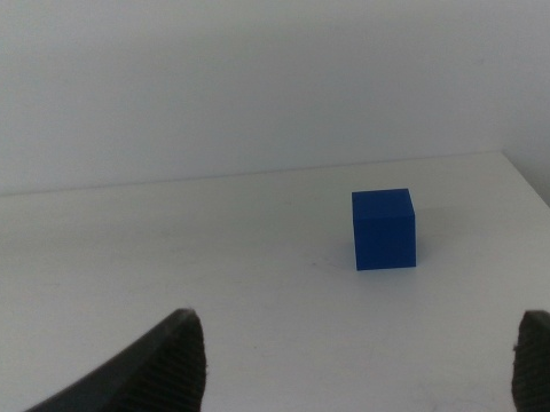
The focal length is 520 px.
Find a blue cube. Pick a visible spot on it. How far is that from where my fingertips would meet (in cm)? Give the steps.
Where the fingertips would meet: pixel (362, 342), depth: about 11.9 cm
Blue cube: pixel (383, 206), depth: about 44.4 cm
Forward = object depth - fingertip depth = 44.4 - 11.9 = 32.5 cm
Right of the fingertips: about 3.6 cm
Down from the fingertips: about -3.0 cm
Distance = sqrt(forward^2 + right^2 + down^2) = sqrt(32.5^2 + 3.6^2 + (-3.0)^2) = 32.8 cm
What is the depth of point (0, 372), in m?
0.367
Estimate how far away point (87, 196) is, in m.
0.638
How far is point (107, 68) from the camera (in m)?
0.607
